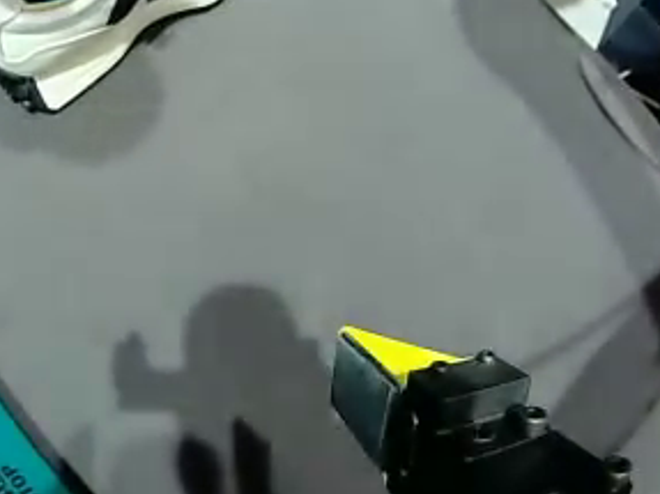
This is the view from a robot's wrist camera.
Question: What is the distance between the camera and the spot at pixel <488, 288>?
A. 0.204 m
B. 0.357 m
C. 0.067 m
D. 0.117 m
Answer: B

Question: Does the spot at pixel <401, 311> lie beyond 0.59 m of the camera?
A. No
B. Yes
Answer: A

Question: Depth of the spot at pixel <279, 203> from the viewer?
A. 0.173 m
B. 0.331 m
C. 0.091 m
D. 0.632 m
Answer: B

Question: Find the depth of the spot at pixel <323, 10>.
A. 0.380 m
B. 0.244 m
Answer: A

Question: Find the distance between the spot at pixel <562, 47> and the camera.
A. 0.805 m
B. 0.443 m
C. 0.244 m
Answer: B

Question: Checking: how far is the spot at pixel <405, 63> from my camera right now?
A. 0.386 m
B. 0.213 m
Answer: A

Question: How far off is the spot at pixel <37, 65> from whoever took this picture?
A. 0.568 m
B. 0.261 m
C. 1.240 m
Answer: B

